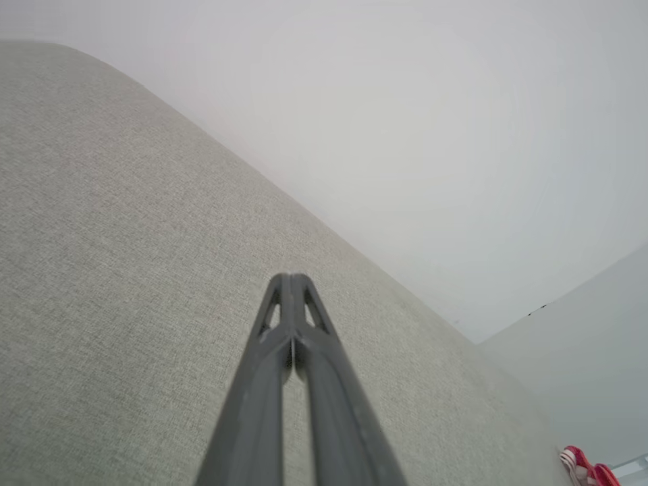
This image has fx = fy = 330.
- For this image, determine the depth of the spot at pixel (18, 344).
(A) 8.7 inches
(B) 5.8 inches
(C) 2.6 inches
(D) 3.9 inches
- B
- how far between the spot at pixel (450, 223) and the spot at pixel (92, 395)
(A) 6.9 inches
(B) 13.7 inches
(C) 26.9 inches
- C
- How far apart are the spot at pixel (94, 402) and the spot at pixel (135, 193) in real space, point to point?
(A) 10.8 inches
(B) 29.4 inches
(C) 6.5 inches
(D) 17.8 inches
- C
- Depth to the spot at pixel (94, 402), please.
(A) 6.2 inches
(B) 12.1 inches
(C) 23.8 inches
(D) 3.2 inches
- A
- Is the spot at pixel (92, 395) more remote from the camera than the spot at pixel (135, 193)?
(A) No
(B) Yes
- A
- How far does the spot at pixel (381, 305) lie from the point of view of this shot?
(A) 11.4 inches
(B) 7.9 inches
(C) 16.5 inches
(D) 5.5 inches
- C
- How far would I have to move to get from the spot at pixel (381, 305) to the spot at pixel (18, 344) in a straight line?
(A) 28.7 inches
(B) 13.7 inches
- B
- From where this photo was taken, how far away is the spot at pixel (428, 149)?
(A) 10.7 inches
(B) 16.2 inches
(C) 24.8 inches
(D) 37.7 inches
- C
